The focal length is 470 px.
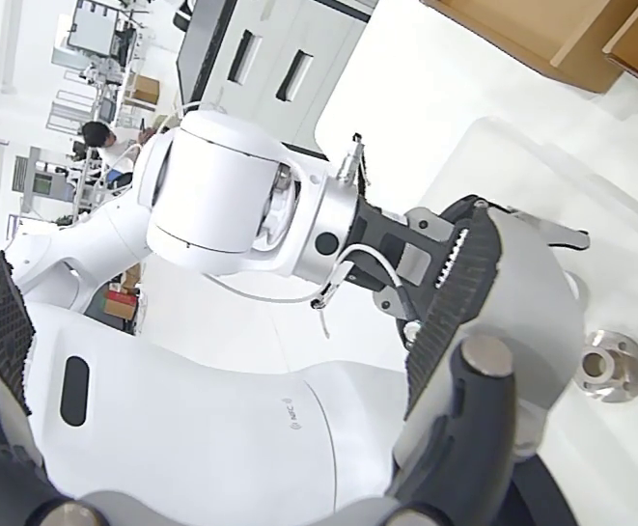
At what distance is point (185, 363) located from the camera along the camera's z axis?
0.491 meters

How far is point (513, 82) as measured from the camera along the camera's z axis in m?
0.523

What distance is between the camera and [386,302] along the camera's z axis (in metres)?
0.325

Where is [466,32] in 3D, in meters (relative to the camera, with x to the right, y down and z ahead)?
(0.184, -0.293, 0.596)

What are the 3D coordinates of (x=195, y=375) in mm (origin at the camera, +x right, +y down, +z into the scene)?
(-134, 119, 474)

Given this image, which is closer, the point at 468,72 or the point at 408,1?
the point at 468,72

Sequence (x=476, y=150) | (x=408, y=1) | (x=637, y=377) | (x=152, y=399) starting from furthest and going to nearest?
(x=408, y=1) → (x=476, y=150) → (x=152, y=399) → (x=637, y=377)

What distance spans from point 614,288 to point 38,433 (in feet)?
1.545

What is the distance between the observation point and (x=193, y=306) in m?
3.553

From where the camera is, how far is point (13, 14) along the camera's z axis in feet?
12.651

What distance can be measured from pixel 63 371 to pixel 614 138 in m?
0.521

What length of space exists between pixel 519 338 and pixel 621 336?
14.63 inches

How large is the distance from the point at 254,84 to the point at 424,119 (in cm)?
55.1

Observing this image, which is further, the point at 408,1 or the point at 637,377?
the point at 408,1

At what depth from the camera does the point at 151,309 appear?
4.412 meters

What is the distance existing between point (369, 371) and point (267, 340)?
6.451 ft

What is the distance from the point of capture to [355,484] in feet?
1.566

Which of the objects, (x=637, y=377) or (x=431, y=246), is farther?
(x=637, y=377)

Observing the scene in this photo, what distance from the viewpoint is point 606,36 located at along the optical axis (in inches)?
15.33

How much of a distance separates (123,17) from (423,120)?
3.733m

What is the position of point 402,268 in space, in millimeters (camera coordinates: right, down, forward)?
(50, 4, 312)

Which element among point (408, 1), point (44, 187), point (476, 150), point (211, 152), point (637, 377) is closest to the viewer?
point (211, 152)

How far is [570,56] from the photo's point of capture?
39.6cm
